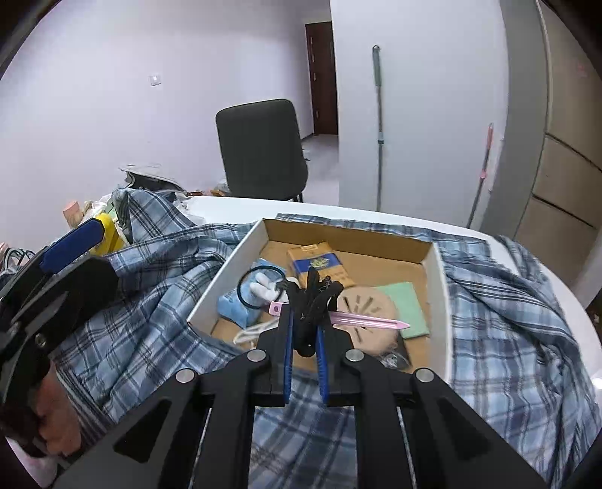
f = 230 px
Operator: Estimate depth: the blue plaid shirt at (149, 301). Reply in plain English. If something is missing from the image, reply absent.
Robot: The blue plaid shirt at (149, 301) sits about 9.5 inches away.
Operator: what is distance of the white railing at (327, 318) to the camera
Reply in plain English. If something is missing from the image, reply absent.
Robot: absent
